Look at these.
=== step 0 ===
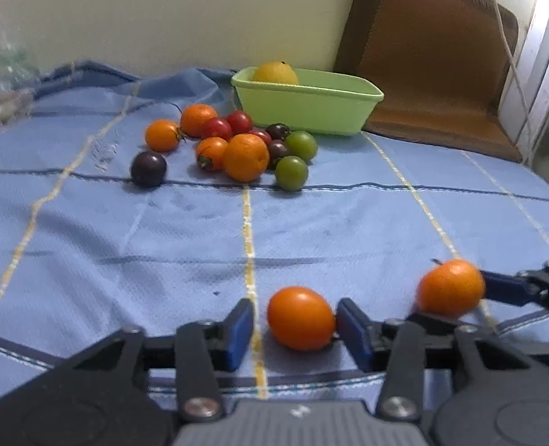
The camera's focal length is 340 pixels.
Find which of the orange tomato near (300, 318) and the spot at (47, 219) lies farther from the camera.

Of the orange tomato near (300, 318) and the spot at (47, 219), the more remote from the camera is the spot at (47, 219).

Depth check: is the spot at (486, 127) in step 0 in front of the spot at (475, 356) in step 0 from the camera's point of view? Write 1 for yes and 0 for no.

0

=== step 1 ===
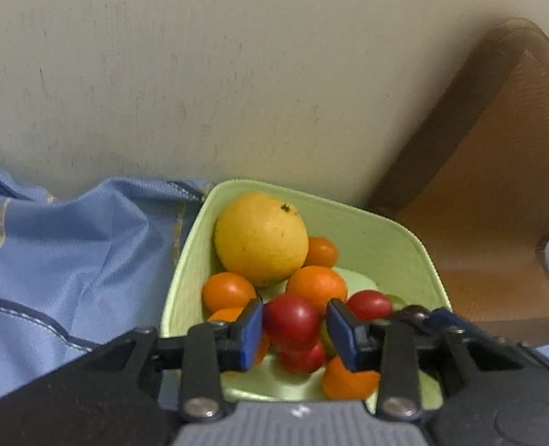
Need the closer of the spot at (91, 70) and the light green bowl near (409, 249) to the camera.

Weighing the spot at (91, 70) against the light green bowl near (409, 249) for camera distance, the nearer is the spot at (91, 70).

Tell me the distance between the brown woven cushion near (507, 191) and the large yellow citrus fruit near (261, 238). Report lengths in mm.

From the brown woven cushion near (507, 191) to the large yellow citrus fruit near (261, 238) it is 259 mm.

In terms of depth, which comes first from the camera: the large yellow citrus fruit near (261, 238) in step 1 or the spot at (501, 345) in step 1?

From the camera's viewpoint, the closer of the large yellow citrus fruit near (261, 238) in step 1 and the spot at (501, 345) in step 1 is the spot at (501, 345) in step 1.

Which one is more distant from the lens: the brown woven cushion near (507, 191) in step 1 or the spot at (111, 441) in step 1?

For the brown woven cushion near (507, 191) in step 1 versus the spot at (111, 441) in step 1, the deeper object is the brown woven cushion near (507, 191) in step 1.

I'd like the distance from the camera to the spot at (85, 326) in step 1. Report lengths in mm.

The spot at (85, 326) in step 1 lies at roughly 168 mm from the camera.

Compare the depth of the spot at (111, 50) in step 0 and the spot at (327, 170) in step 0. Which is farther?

Of the two, the spot at (111, 50) in step 0 and the spot at (327, 170) in step 0, the farther is the spot at (111, 50) in step 0.

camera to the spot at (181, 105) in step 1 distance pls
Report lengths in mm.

The spot at (181, 105) in step 1 is at a depth of 206 mm.

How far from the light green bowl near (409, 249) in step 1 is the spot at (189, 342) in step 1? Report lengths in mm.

A string stretched from the spot at (189, 342) in step 1 to the light green bowl near (409, 249) in step 1 would measure 212 mm.

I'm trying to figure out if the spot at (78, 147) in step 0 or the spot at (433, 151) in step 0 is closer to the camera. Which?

Checking the spot at (78, 147) in step 0 against the spot at (433, 151) in step 0, the one with less depth is the spot at (78, 147) in step 0.

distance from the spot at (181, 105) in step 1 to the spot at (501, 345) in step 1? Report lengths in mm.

The 3D distance between the spot at (181, 105) in step 1 and the spot at (501, 345) in step 1 comes to 214 mm.

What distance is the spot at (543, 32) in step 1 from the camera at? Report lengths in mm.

From where the picture was taken, the spot at (543, 32) in step 1 is about 173 mm away.

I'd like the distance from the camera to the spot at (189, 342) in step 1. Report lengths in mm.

In camera coordinates, the spot at (189, 342) in step 1 has a depth of 89 mm.

